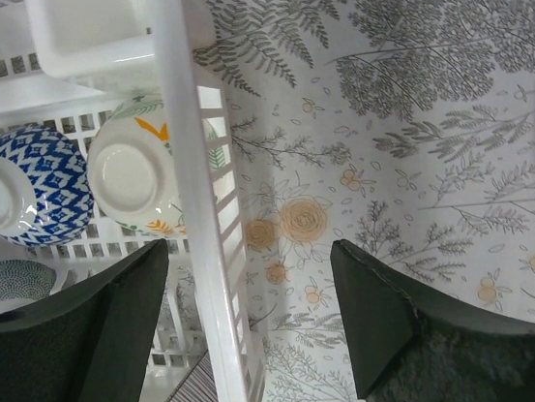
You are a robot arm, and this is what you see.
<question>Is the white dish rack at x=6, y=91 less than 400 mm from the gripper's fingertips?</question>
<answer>Yes.</answer>
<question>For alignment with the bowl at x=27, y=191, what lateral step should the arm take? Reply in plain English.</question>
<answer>To line the gripper up with the bowl at x=27, y=191, it needs to move 185 mm to the left.</answer>
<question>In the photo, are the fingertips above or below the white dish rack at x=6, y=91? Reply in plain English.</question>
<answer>In the photo, the fingertips are below the white dish rack at x=6, y=91.</answer>
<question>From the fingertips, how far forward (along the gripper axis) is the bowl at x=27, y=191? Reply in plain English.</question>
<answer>Ignoring sideways offset, the bowl at x=27, y=191 is ahead of the fingertips along the gripper's axis by 122 mm.</answer>
